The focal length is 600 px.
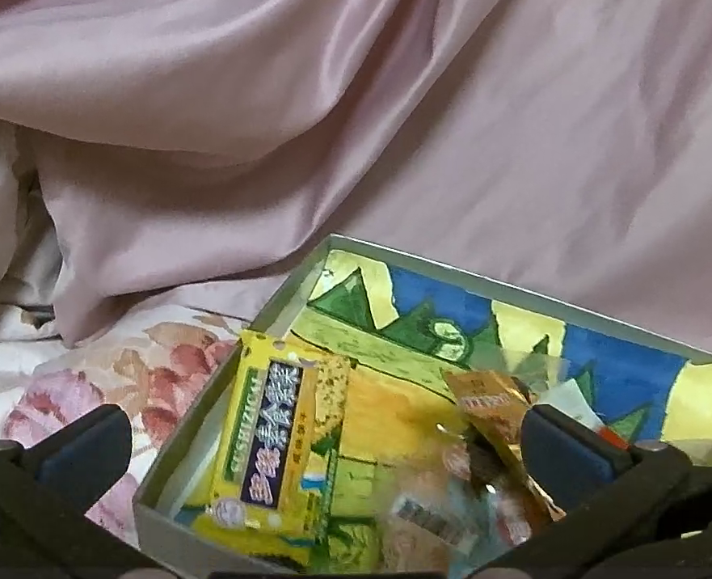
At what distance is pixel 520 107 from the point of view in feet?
1.51

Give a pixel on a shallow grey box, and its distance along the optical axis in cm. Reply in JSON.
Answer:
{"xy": [490, 284], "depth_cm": 39.3}

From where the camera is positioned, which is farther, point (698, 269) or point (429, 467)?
point (698, 269)

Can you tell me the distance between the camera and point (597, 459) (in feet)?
0.35

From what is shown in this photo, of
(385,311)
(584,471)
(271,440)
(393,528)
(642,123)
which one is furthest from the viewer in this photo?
(642,123)

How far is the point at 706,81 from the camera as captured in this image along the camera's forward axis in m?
0.39

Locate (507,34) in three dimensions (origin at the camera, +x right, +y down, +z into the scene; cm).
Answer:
(12.5, -20.6, 45.2)

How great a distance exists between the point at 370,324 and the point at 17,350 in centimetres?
22.5

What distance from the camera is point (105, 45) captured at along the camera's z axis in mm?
260

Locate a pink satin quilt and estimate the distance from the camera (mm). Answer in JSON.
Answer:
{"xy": [401, 15], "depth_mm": 355}

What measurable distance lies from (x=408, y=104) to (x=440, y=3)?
7.0 centimetres

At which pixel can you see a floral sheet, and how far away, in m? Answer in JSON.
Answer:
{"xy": [158, 379], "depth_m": 0.295}

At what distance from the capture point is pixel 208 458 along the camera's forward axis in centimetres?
24.4

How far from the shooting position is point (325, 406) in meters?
0.26

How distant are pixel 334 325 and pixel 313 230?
0.09 m

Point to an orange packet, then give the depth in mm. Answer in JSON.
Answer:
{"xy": [490, 395], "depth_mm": 259}

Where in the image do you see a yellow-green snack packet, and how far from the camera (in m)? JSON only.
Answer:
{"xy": [275, 456], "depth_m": 0.244}

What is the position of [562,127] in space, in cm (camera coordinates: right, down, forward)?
(16.8, -12.9, 45.5)

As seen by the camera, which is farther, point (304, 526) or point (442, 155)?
point (442, 155)

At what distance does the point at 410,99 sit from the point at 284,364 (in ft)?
0.65

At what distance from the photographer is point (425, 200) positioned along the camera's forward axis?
0.49m

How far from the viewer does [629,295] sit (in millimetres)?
480
